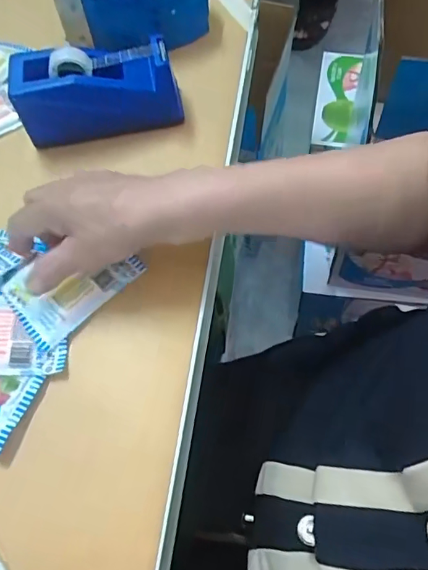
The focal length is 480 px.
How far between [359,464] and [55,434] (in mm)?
212

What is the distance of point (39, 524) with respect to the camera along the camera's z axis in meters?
0.33

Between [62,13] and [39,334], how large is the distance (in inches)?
13.90

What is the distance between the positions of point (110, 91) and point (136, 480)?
0.33 meters

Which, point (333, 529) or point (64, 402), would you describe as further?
point (64, 402)

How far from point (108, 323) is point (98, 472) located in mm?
108

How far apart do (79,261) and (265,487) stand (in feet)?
0.79

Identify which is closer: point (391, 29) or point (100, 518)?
point (100, 518)

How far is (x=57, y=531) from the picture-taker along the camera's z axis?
329mm

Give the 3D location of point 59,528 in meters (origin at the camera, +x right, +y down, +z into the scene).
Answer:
(-0.103, 0.162, 0.330)

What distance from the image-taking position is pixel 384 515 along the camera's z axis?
286 millimetres

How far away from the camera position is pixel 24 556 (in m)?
0.32

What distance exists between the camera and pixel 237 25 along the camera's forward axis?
0.54 metres

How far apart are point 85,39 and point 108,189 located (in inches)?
10.60

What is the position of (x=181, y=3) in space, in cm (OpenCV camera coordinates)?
(-3.4, -29.6, 50.1)

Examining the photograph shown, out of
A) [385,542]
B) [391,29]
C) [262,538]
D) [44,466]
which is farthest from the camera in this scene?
[391,29]

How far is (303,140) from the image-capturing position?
127.6 cm

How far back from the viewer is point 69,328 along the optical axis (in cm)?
38.1

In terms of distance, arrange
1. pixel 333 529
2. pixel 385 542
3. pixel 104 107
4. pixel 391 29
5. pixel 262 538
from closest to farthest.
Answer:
pixel 385 542
pixel 333 529
pixel 262 538
pixel 104 107
pixel 391 29

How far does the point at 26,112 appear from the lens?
0.44m

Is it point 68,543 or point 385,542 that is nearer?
point 385,542

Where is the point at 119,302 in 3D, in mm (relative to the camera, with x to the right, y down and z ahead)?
(-76, 14, 395)

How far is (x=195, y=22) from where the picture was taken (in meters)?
0.52
